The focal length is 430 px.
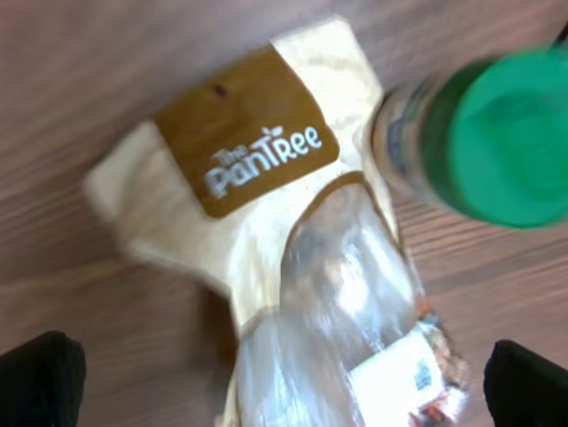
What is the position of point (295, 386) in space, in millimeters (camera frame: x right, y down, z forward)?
(6, 82, 204)

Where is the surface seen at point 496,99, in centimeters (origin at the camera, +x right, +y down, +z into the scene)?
(7.4, -4.0, 14.9)

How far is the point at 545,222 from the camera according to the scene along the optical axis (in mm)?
160

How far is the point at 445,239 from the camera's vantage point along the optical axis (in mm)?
248

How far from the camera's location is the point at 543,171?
6.14 inches

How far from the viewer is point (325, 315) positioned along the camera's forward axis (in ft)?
0.68

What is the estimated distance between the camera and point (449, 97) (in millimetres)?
155

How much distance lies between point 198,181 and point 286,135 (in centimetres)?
4.4

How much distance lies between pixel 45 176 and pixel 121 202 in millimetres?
41

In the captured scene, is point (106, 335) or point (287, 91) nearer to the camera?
point (287, 91)

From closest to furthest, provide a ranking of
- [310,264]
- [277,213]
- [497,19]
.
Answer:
[277,213], [310,264], [497,19]

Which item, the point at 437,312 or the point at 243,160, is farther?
the point at 437,312

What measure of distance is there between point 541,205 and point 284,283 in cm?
10.9

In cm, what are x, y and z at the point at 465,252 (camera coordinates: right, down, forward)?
(10.6, 2.3, 25.1)

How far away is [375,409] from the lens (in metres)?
0.22

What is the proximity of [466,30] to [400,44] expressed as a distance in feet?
0.12

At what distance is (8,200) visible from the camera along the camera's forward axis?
8.43 inches

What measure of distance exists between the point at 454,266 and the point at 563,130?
0.12 meters

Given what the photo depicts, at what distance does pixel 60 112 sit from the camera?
0.21m

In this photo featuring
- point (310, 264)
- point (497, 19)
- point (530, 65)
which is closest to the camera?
point (530, 65)

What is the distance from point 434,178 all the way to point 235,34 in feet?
0.40

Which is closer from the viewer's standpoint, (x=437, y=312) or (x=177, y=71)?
(x=177, y=71)

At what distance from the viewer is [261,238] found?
18.1 centimetres
